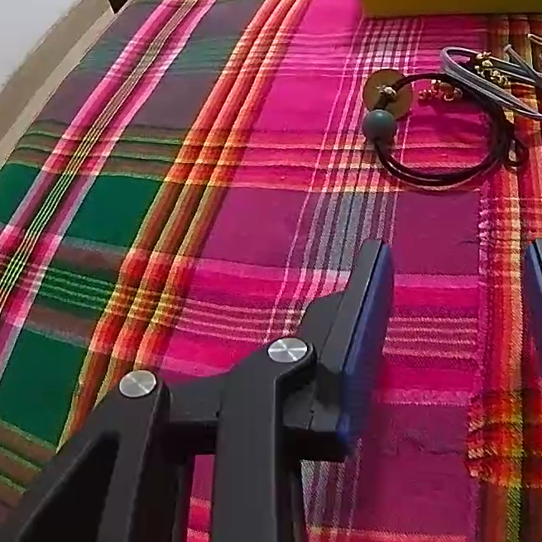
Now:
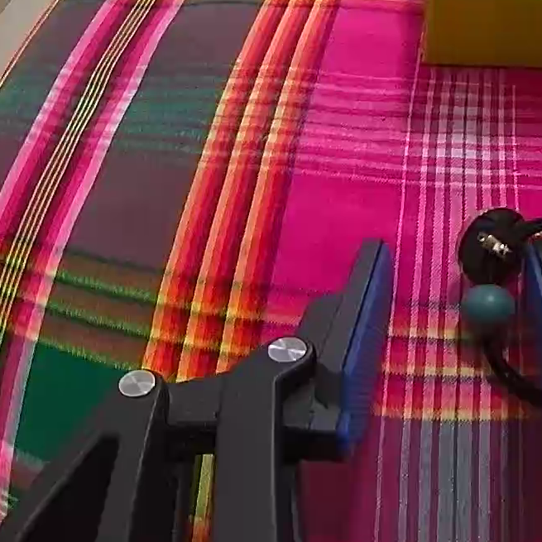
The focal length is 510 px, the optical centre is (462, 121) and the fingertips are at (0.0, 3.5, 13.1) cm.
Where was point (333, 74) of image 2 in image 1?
[306, 28]
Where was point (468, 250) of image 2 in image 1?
[370, 94]
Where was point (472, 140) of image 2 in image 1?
[391, 53]
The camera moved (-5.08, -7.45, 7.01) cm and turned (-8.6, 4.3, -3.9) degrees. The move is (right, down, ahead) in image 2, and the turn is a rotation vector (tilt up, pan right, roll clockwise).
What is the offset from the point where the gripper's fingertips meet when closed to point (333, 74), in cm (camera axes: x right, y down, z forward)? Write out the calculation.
Match in image 1: (306, 28)
Lens distortion: small
Without the rotation = (306, 28) rotated by (8.6, -4.3, 3.9) degrees = (265, -70)
Disparity in y = -70 - 74 = -144 px
Pixels from centre = -70 - 121 = -191 px
Depth = (focal length * move down - pixels from centre * move ahead) / disparity = (510 * (-7.45) - (-191) * 7.01) / (-144) = (-3799.5 - (-1338.91)) / (-144) = -2460.59 / (-144) = 17.1 cm
Right of the camera = (x - centre x) * depth / focal length = (333 - 462) * 17.1 / 510 = -4.3 cm
Down from the camera = (y - centre y) * depth / focal length = (74 - 121) * 17.1 / 510 = -1.6 cm
Offset = (right, down, depth) - fingertips = (-4.3, -1.6, 17.1) - (0.0, 3.5, 13.1) = (-4.3, -5.1, 4.0) cm
Is that point where the fingertips would close? no
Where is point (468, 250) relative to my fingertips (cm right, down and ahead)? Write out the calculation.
Match in image 1: (370, 94)
Lens distortion: small
Without the rotation = (370, 94) rotated by (8.6, -4.3, 3.9) degrees = (332, 7)
Disparity in y = 7 - 250 = -243 px
Pixels from centre = 7 - 121 = -114 px
Depth = (focal length * move down - pixels from centre * move ahead) / disparity = (510 * (-7.45) - (-114) * 7.01) / (-243) = (-3799.5 - (-799.14)) / (-243) = -3000.36 / (-243) = 12.3 cm
Right of the camera = (x - centre x) * depth / focal length = (468 - 462) * 12.3 / 510 = 0.1 cm
Down from the camera = (y - centre y) * depth / focal length = (250 - 121) * 12.3 / 510 = 3.1 cm
Offset = (right, down, depth) - fingertips = (0.1, 3.1, 12.3) - (0.0, 3.5, 13.1) = (0.1, -0.4, -0.8) cm
Is that point where the fingertips would close? yes
